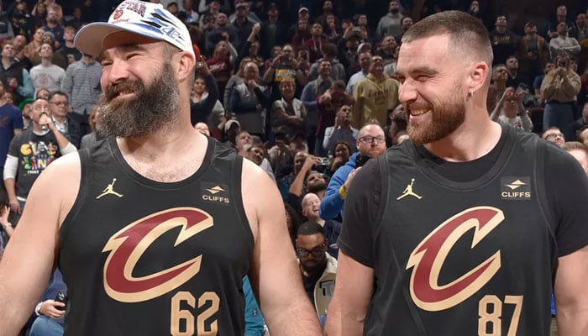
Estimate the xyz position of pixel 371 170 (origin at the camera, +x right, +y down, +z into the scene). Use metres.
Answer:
(0.26, 0.01, 3.08)

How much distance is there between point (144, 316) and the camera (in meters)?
2.86

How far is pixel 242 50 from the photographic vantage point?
14.4 m

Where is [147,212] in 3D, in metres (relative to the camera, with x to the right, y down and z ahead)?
(-0.46, 0.14, 2.94)

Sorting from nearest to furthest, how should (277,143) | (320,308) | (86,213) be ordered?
(86,213), (320,308), (277,143)

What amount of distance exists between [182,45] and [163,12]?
5.1 inches

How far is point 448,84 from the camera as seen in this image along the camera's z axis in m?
3.00

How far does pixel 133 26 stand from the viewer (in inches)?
119

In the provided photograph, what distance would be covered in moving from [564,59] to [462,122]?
1027cm

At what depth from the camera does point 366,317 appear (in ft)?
10.1

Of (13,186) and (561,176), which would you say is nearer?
(561,176)

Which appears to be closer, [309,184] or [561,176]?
[561,176]

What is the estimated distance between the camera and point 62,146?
954 centimetres

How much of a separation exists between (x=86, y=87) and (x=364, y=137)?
585 cm

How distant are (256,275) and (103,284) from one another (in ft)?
1.66

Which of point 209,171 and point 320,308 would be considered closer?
point 209,171

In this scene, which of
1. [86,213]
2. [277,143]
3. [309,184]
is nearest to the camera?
[86,213]

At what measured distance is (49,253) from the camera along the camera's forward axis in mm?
2889

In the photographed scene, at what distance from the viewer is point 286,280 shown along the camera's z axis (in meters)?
3.07

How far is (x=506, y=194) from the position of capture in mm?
2979

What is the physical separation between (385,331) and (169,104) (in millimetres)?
1020

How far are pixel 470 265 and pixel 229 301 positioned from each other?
76 centimetres

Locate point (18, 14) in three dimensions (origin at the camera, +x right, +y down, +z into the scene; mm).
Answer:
(-4427, -2467, 15086)
